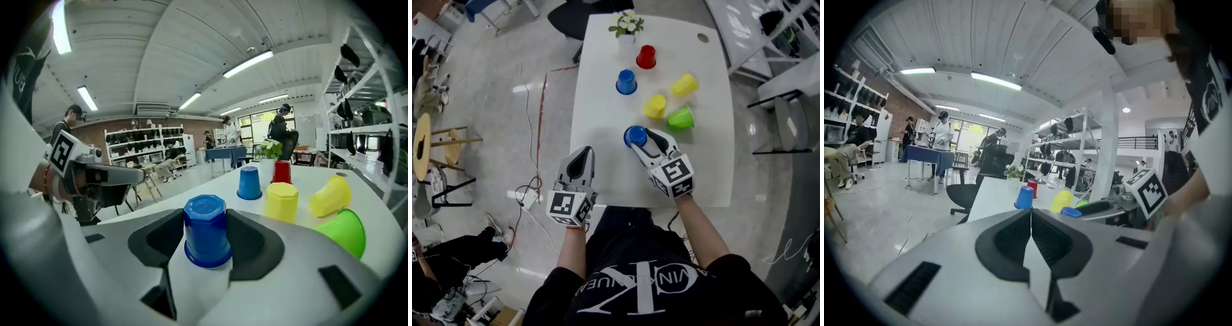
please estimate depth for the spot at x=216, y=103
410 cm
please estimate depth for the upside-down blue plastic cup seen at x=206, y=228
8 cm
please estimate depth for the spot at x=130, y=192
215 cm
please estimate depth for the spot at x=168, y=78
201 cm
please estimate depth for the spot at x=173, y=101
338 cm
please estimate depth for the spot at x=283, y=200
11 cm
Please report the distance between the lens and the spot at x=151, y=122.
332 cm
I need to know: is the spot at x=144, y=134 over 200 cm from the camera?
Yes
